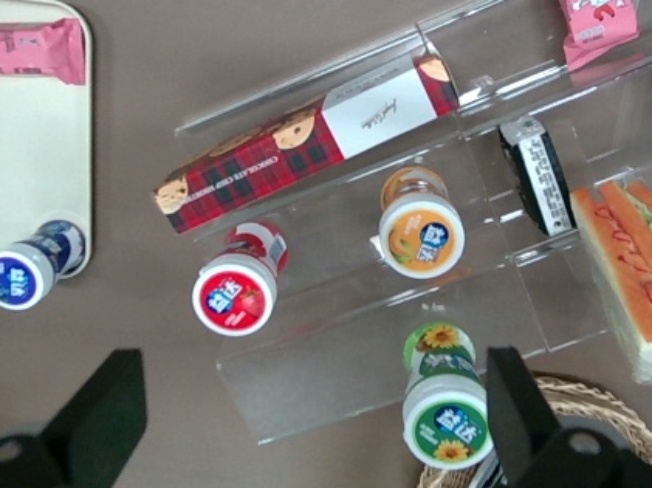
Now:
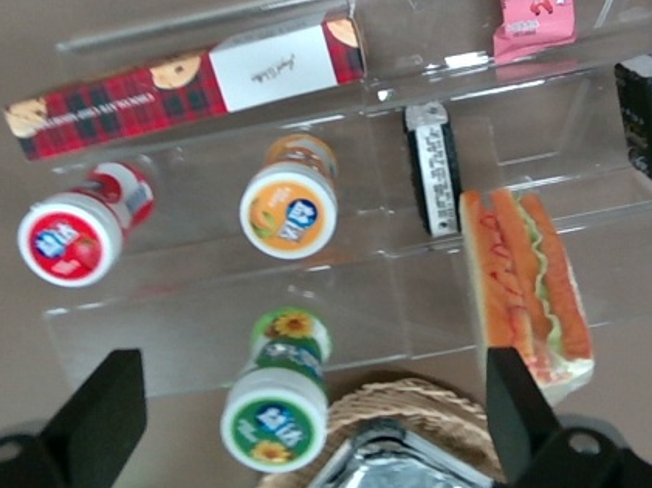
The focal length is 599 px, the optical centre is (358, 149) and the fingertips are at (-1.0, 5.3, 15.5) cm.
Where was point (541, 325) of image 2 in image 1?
out of view
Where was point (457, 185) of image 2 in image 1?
[564, 185]
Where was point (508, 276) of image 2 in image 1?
[634, 257]
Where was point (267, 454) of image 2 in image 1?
[448, 454]
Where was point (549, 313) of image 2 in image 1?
out of view
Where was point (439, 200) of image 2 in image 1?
[550, 202]
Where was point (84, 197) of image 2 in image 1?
[240, 255]
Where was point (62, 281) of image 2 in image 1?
[235, 331]
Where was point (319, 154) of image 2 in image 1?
[431, 180]
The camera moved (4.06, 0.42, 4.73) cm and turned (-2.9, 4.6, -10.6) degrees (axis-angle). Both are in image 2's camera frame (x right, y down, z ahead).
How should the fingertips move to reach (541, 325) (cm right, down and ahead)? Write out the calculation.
In image 1: out of view, so can't triangulate
Estimated depth ~ 28.2 cm
Right of the camera = (x - centre x) * depth / focal length = (541 - 358) * 28.2 / 599 = 8.6 cm
Down from the camera = (y - centre y) * depth / focal length = (325 - 149) * 28.2 / 599 = 8.3 cm
From the fingertips = (right, down, depth) - fingertips = (8.6, 8.3, 28.2) - (-1.0, 5.3, 15.5) = (9.6, 3.0, 12.7) cm
Between the fingers? no
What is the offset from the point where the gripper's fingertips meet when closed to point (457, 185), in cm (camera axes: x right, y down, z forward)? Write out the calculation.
In image 1: (564, 185)
Lens distortion: small
Corrected for the turn = (564, 185) rotated by (2.9, -4.6, 10.6) degrees = (504, 186)
Parallax in x = 504 - 457 = 47 px
Pixels from centre = 504 - 358 = 146 px
Depth = (focal length * move right - pixels from centre * move ahead) / parallax = (599 * 4.06 - 146 * 4.73) / 47 = (2431.94 - 690.58) / 47 = 1741.36 / 47 = 37.1 cm
Right of the camera = (x - centre x) * depth / focal length = (457 - 358) * 37.1 / 599 = 6.1 cm
Down from the camera = (y - centre y) * depth / focal length = (185 - 149) * 37.1 / 599 = 2.2 cm
From the fingertips = (right, down, depth) - fingertips = (6.1, 2.2, 37.1) - (-1.0, 5.3, 15.5) = (7.1, -3.1, 21.6) cm
Between the fingers? no
